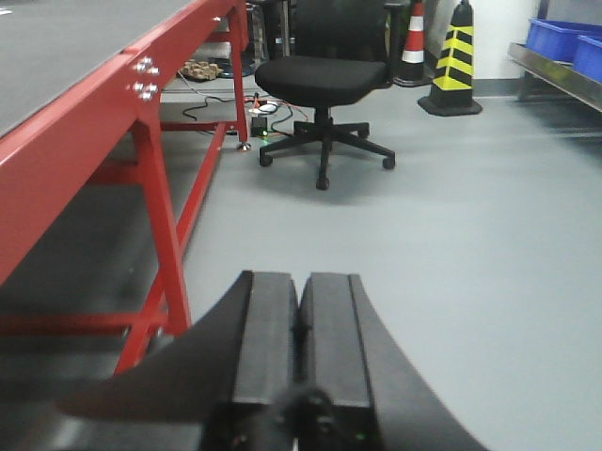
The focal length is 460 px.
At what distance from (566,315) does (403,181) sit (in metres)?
0.85

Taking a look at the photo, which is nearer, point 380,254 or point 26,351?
point 26,351

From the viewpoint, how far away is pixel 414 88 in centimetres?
316.9

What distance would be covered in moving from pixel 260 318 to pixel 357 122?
2633 millimetres

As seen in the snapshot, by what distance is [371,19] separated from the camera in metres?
2.04

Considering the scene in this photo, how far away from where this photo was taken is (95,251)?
1624 mm

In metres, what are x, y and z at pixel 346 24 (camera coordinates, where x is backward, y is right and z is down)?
(-2.080, 0.239, -0.774)

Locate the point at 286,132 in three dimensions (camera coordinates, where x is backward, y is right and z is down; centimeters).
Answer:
(-250.1, -2.7, -36.9)

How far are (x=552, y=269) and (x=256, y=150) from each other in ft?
4.49

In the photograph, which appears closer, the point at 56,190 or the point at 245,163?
the point at 56,190

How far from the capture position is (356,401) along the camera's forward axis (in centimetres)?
7.7

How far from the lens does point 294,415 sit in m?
0.08

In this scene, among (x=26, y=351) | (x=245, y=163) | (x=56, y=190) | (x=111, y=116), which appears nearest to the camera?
(x=56, y=190)

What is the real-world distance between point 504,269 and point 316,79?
37.56 inches

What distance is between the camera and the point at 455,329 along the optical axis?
1.30m

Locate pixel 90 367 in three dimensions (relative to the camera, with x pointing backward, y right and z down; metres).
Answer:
(-1.199, -0.502, 0.415)

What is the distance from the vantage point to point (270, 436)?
7.5cm

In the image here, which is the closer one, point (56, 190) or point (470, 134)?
point (56, 190)

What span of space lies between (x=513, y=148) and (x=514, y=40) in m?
0.86

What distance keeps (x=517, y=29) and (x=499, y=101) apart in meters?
0.41

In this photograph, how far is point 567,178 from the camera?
2039mm

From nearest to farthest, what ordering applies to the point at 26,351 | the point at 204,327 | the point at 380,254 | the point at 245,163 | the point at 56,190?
the point at 204,327, the point at 56,190, the point at 26,351, the point at 380,254, the point at 245,163

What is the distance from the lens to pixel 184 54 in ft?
3.94
